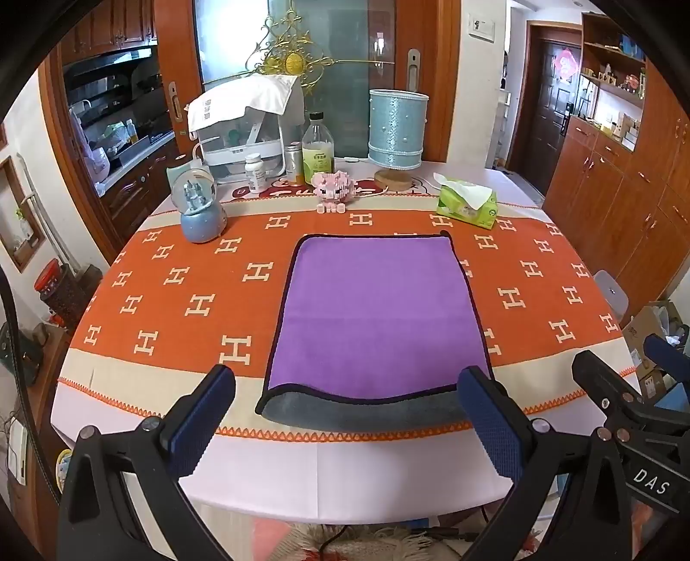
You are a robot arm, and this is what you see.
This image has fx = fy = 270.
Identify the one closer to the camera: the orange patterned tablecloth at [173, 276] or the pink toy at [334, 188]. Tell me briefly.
It's the orange patterned tablecloth.
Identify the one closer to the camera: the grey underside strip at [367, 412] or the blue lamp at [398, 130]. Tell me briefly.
It's the grey underside strip.
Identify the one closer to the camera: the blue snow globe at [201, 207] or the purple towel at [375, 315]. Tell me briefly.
It's the purple towel.
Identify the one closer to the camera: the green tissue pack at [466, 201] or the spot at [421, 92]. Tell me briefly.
It's the green tissue pack at [466, 201].
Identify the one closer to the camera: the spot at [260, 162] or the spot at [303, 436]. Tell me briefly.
It's the spot at [303, 436].
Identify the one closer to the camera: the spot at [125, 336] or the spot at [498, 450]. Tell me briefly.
It's the spot at [498, 450].
